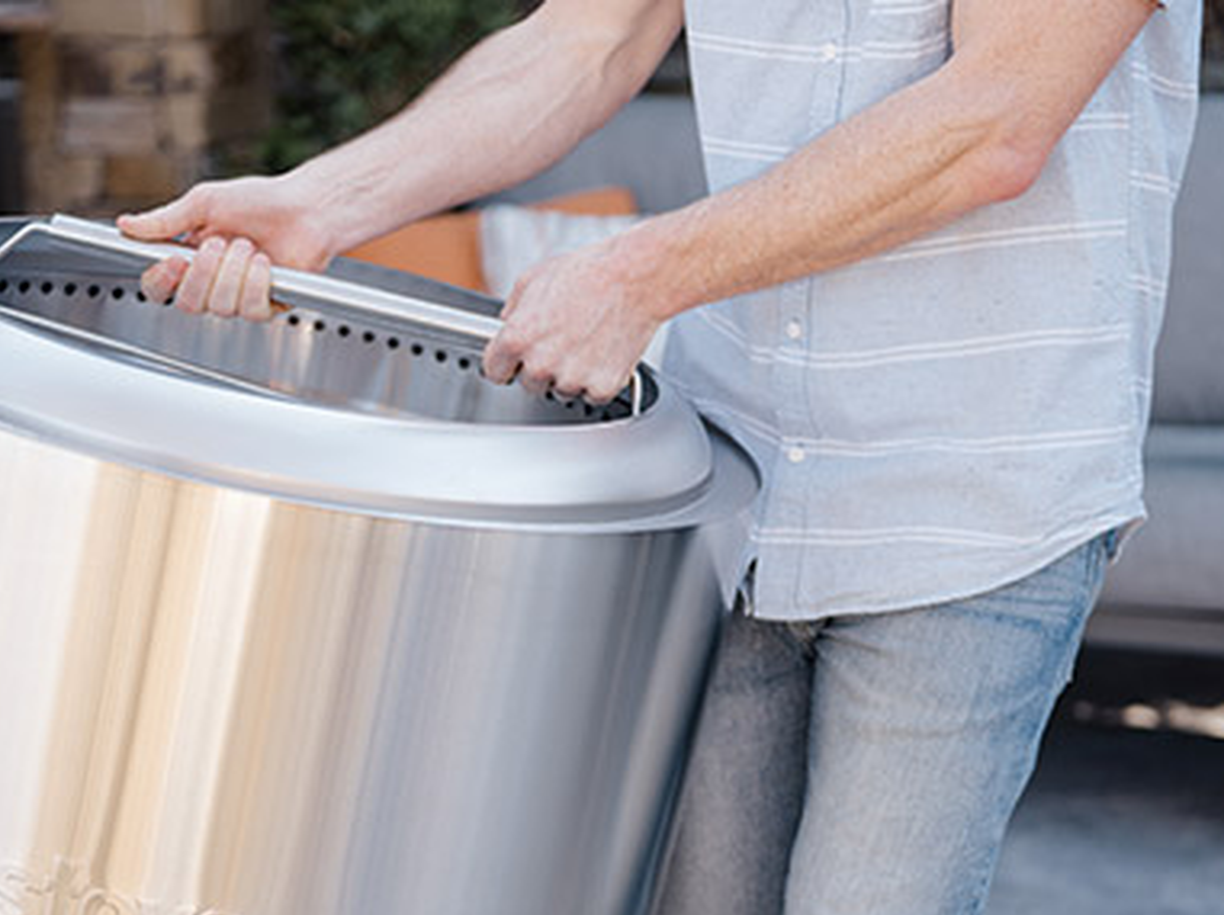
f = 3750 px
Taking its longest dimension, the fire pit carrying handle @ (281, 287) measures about 0.5 m.
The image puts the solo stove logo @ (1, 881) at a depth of 2.4 m.
